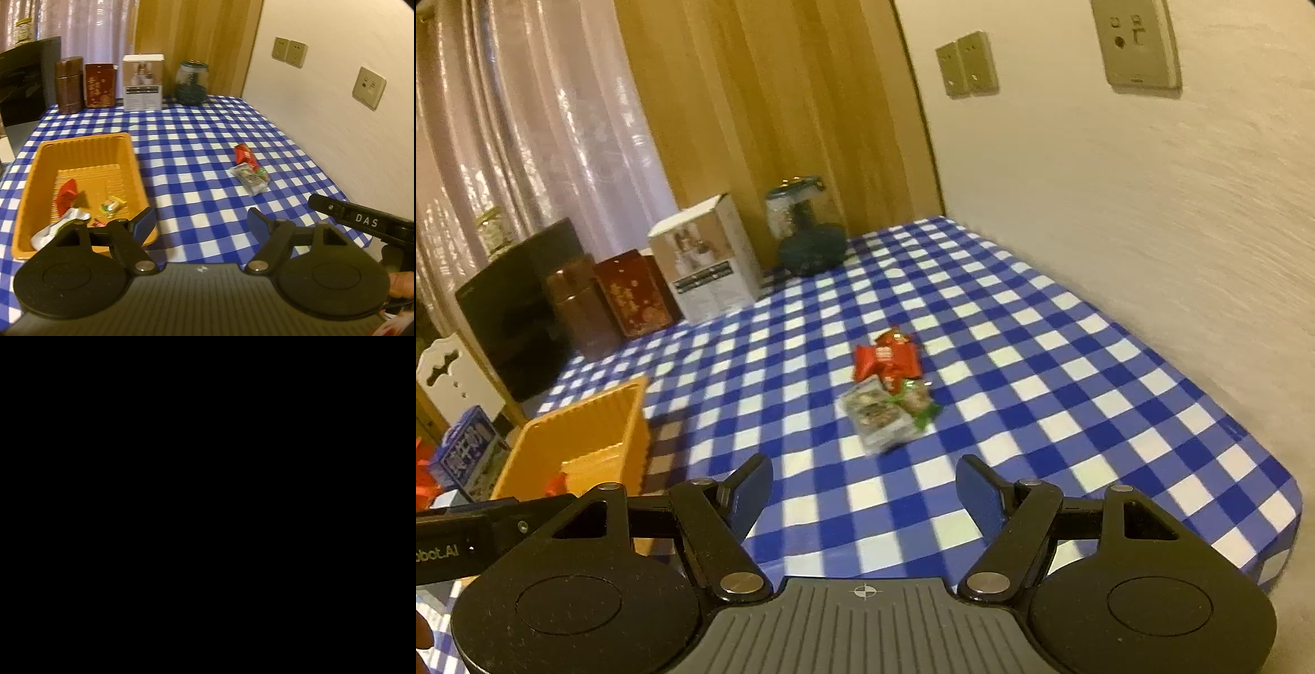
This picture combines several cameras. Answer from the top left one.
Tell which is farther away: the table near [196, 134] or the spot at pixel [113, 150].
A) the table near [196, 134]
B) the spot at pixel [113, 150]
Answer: A
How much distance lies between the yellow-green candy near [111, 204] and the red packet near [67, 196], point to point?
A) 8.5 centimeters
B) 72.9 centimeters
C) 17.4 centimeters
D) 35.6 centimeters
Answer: A
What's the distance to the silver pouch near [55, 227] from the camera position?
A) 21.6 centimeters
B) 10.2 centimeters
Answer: A
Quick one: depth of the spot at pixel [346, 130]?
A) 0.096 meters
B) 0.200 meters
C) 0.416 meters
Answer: C
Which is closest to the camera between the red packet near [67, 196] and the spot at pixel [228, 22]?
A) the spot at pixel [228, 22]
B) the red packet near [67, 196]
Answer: B
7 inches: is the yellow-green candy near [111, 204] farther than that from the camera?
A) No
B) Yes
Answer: B
